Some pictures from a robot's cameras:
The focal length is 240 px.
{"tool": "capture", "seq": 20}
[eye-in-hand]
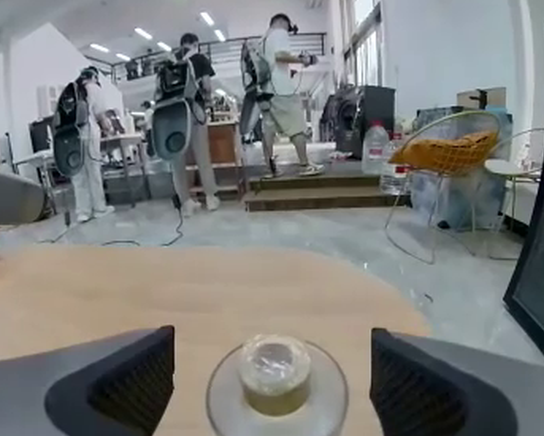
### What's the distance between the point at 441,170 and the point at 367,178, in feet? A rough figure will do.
Roughly 4 feet

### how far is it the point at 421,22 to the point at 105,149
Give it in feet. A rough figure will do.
Roughly 12 feet

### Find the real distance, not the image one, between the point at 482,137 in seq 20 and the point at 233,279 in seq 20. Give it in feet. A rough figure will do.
Roughly 4 feet

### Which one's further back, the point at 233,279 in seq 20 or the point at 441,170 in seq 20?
The point at 441,170 in seq 20

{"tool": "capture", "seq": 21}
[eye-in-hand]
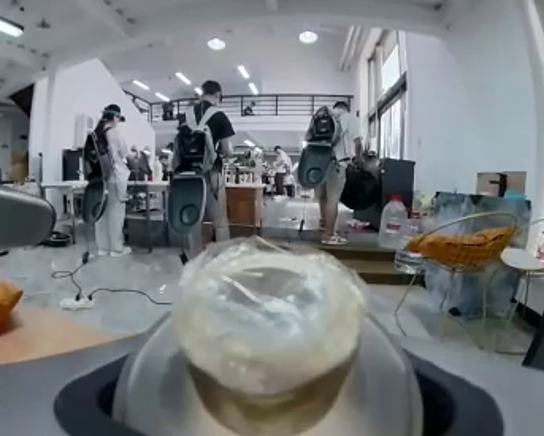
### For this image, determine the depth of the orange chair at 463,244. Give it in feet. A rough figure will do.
Roughly 3 feet

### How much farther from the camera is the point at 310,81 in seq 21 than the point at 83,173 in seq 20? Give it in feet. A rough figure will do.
11 feet

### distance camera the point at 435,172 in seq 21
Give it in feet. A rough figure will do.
Roughly 8 feet

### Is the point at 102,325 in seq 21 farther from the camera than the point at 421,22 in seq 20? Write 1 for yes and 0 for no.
0

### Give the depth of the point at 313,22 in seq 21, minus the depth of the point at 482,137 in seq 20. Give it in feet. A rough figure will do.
4 feet

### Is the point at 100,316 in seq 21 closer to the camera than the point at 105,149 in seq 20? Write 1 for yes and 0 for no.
1

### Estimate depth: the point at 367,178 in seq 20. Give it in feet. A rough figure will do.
Roughly 7 feet

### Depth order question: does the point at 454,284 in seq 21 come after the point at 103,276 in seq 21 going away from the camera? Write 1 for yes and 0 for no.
0

